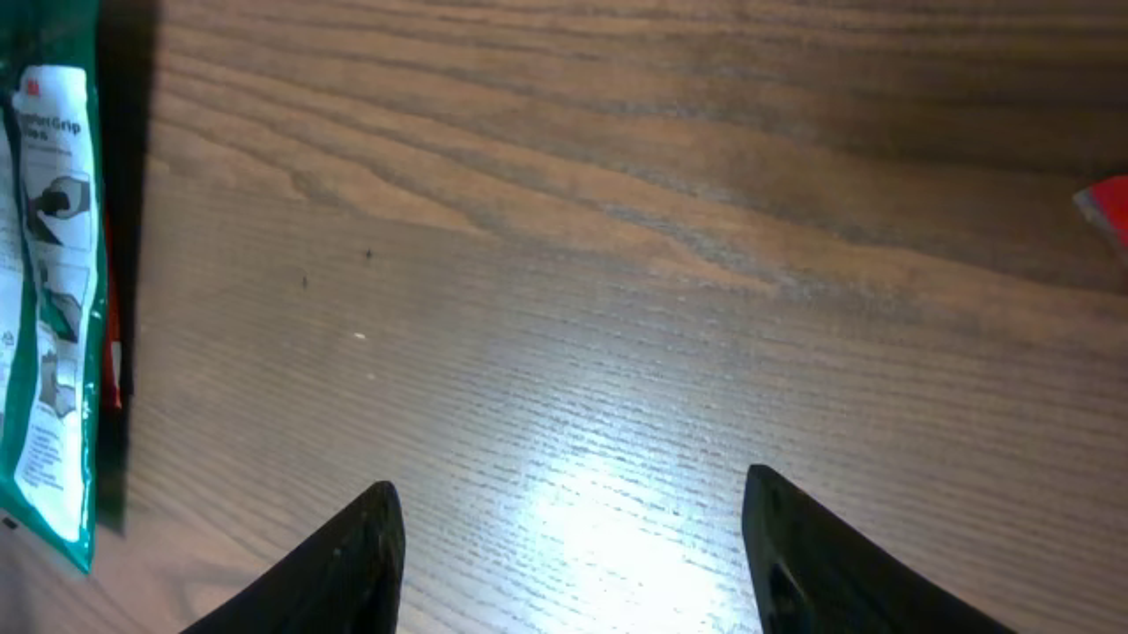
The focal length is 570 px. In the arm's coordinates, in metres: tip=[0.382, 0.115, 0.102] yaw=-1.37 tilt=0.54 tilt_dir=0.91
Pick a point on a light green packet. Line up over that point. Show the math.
Light green packet: at (53, 240)
Spot straight below the gripper: (676, 406)
Error right in the image ≈ -0.308 m
Error up in the image ≈ 0.064 m
Image right, in the arm's axes = (cos(yaw), sin(yaw)) = (cos(-1.37), sin(-1.37)) = (0.199, -0.980)
Image up, in the arm's axes = (-sin(yaw), cos(yaw)) = (0.980, 0.199)
Move = error right × image right + error up × image up = -0.308 × (0.199, -0.980) + 0.064 × (0.980, 0.199) = (0.001, 0.315) m
Target = tip + move = (0.382, 0.115) + (0.001, 0.315) = (0.383, 0.430) m
Length of the move = √(0.001² + 0.315²) = 0.315 m
Already lined up (within 0.02 m)? 0.315 ≥ 0.02, so no
